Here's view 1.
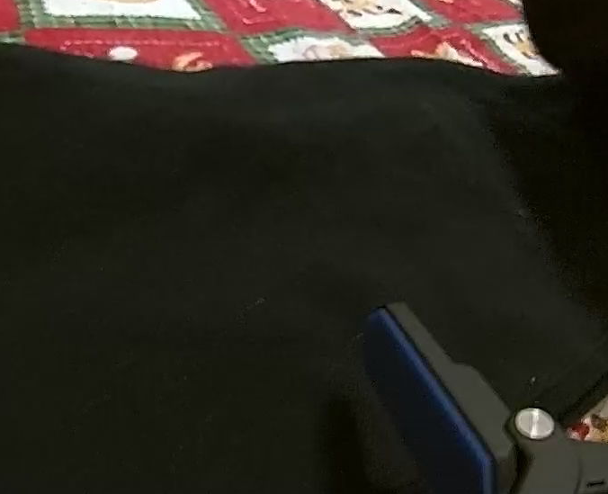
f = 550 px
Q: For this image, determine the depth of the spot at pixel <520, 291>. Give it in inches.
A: ~6.9in
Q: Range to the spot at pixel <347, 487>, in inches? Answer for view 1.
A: ~4.6in
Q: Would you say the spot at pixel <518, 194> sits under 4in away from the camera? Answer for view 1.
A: no
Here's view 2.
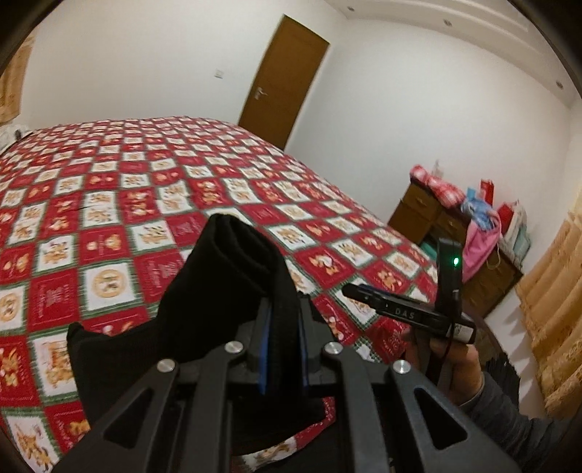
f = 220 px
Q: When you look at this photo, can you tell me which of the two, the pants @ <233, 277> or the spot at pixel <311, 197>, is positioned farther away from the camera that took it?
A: the spot at pixel <311, 197>
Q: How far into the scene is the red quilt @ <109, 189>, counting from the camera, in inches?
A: ~15.6in
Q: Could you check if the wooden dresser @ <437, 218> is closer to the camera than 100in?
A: yes
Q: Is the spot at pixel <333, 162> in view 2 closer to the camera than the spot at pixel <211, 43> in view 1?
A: no
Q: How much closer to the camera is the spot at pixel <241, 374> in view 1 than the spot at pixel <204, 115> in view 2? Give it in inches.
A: 75.8in
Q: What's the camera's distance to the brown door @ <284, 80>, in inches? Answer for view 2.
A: ~88.7in
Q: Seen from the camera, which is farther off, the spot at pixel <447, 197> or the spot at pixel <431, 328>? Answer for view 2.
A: the spot at pixel <447, 197>
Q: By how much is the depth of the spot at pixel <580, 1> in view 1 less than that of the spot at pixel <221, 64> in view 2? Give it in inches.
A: 59.9in
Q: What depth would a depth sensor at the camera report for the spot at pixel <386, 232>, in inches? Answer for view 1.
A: ~6.5in
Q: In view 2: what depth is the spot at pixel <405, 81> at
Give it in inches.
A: ~63.8in
